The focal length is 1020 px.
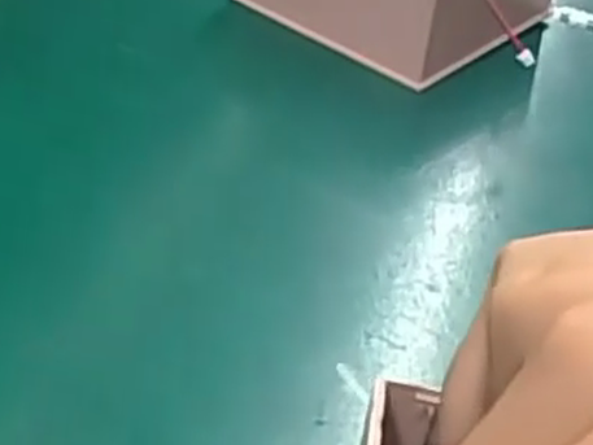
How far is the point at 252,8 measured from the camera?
427mm

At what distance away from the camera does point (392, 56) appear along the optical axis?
0.388 meters

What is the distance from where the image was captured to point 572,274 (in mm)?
165

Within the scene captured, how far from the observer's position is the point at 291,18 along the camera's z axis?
41.7cm
